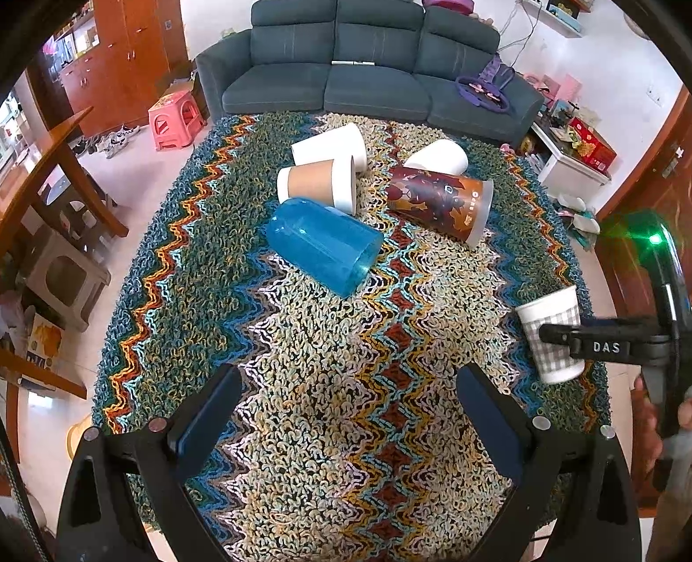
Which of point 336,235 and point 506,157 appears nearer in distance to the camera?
point 336,235

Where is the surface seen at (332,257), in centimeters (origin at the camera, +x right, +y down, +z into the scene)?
(-1.1, -2.0, 22.8)

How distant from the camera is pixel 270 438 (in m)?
0.196

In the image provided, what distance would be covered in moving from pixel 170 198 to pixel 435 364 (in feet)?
1.309

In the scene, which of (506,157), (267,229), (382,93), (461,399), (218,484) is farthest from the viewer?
(382,93)

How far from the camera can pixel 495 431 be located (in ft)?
0.229

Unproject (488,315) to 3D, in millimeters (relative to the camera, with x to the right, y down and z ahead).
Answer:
(159, 37, 272)

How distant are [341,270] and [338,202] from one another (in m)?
0.088

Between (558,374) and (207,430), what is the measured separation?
0.313 m

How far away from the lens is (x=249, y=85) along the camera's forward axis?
46.30 inches

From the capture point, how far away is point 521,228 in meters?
0.350

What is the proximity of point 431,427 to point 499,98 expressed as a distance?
190.3cm

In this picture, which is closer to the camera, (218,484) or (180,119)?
(218,484)

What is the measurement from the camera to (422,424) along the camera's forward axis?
21.4 centimetres

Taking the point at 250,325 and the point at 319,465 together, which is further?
the point at 250,325

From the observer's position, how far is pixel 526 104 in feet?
3.645

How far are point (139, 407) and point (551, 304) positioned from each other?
1.420 ft

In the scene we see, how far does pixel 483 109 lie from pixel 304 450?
5.630ft

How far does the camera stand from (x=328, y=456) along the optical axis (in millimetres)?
196

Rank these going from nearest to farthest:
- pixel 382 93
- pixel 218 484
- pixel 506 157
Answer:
pixel 218 484
pixel 506 157
pixel 382 93

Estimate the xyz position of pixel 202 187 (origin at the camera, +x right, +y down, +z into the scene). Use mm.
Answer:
(-205, -135, 336)

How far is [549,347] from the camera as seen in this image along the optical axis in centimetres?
21.9

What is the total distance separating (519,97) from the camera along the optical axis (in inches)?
45.02
